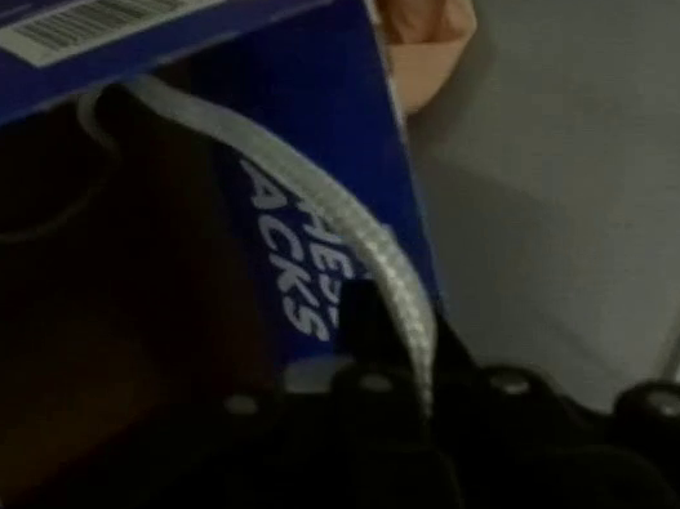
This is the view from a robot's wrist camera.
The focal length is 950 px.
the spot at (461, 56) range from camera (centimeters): 45.4
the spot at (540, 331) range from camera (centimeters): 38.8
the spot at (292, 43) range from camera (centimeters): 25.3
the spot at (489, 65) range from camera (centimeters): 44.4
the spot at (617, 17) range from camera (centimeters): 41.8
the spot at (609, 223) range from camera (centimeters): 39.0
